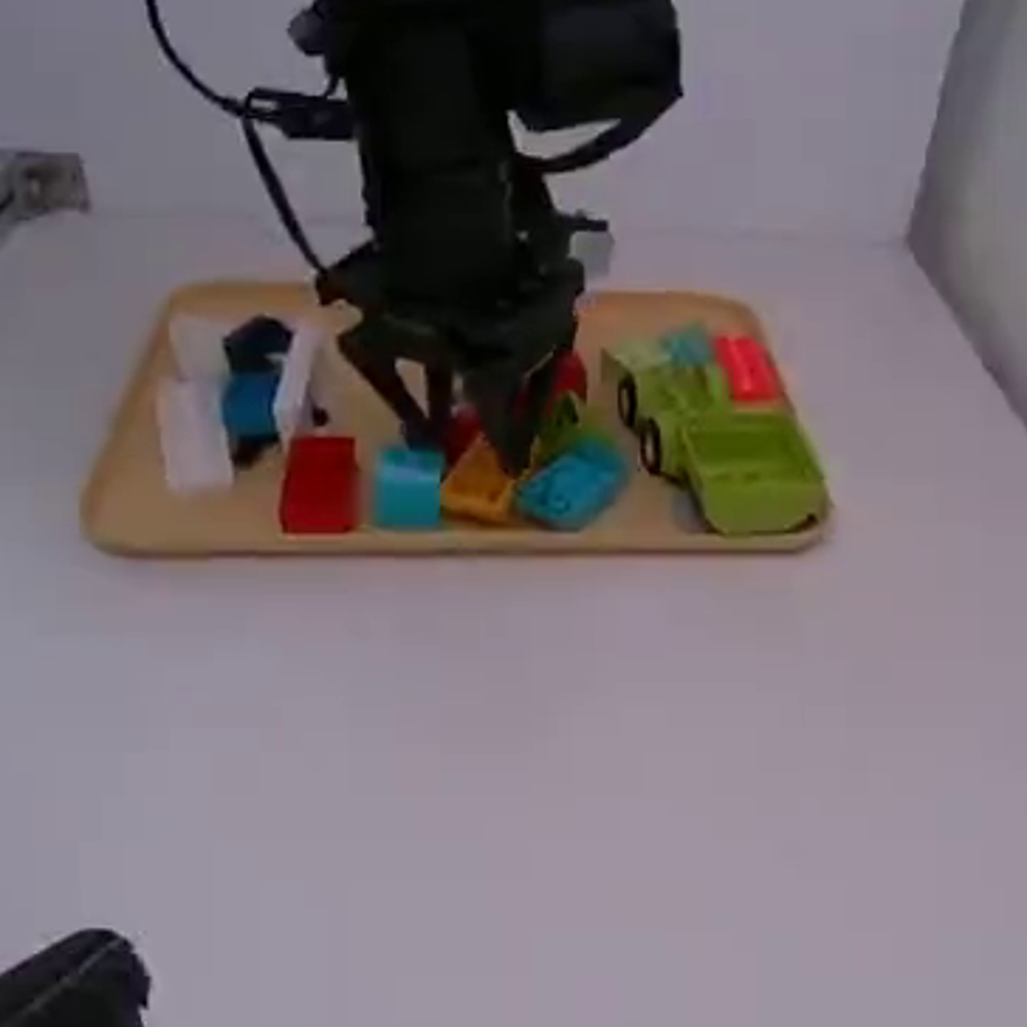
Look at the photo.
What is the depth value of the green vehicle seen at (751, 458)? ~59.0 cm
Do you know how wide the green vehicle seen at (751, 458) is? ~6.8 cm
